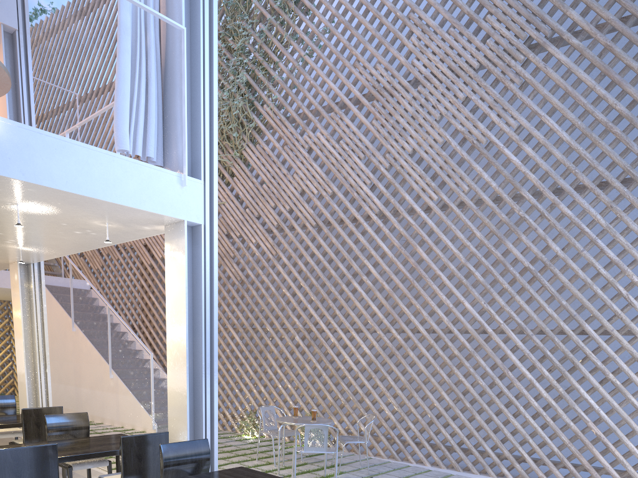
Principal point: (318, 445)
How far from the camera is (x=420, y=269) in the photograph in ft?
11.0

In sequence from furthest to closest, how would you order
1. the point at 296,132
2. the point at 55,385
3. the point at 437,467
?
the point at 55,385
the point at 296,132
the point at 437,467

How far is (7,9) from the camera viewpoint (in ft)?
9.84

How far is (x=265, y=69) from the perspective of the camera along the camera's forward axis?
3867 mm

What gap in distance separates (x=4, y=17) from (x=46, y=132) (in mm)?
2272

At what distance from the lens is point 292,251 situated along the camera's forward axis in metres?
3.92

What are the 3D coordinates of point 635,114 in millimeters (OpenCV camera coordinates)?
(2133, -2234, 3459)

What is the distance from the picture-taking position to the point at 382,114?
336 cm

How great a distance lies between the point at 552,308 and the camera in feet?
12.9

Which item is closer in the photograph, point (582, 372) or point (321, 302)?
point (582, 372)

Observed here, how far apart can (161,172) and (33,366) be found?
210 cm

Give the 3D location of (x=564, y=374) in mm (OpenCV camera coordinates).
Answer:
(1399, -398, 2918)

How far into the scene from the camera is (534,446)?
306 cm

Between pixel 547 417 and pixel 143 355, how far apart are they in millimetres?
3810

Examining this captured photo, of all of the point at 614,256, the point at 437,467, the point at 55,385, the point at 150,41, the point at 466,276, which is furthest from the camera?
the point at 55,385

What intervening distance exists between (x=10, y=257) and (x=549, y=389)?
10.9ft

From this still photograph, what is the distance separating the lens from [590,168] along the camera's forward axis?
2769 mm

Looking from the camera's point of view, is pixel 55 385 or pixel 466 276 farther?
pixel 55 385

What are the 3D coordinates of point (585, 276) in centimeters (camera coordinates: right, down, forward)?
(146, -92, 280)

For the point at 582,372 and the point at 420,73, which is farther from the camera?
the point at 420,73

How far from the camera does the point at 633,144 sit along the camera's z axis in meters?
2.60

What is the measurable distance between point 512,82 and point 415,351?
2221mm

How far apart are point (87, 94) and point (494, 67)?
4412 mm
